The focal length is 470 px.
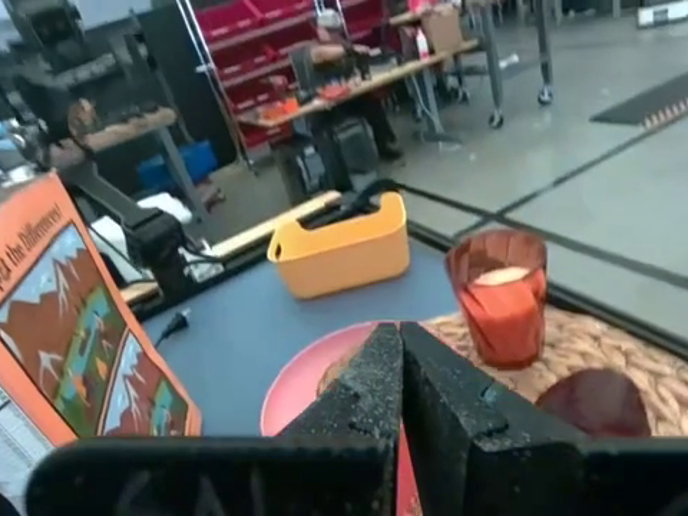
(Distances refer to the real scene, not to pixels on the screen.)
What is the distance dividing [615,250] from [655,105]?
1.848 metres

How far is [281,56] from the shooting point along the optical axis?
158.93 inches

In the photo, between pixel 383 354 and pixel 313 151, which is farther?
pixel 313 151

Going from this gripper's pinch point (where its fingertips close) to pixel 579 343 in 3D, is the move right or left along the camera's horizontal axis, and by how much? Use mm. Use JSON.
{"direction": "right", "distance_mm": 213}

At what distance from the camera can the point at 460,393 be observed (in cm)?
6.8

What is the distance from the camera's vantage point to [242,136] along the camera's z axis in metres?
4.182

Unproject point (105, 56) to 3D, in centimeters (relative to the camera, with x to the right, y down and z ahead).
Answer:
(-29.3, -24.7, 56.5)

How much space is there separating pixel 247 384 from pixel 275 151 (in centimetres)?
282.7

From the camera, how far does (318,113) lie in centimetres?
313.9

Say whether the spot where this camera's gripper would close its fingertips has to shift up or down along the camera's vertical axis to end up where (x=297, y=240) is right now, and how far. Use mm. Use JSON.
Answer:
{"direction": "up", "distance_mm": 48}

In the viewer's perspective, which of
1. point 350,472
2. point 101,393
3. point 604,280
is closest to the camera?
point 350,472

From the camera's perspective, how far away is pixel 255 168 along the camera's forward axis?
4.261 meters

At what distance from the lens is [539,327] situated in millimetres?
410

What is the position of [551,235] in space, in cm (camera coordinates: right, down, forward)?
(97.4, -10.4, 214.8)

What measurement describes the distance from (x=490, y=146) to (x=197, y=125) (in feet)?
8.281

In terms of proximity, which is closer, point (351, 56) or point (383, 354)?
point (383, 354)

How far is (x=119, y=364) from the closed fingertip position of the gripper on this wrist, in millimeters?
346

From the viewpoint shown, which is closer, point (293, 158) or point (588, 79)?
point (293, 158)

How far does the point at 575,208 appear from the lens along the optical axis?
7.565 ft

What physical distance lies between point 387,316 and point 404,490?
28.4cm

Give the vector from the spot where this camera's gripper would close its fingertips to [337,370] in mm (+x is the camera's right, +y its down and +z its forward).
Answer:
(-18, 95, 357)

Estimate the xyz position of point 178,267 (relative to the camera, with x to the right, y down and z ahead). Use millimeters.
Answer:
(-278, 16, 774)

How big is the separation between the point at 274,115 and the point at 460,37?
4.847 ft

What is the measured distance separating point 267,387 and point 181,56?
402.5 cm

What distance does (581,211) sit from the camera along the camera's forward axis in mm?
2260

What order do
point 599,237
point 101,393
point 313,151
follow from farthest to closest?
point 313,151 → point 599,237 → point 101,393

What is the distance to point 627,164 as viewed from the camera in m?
2.543
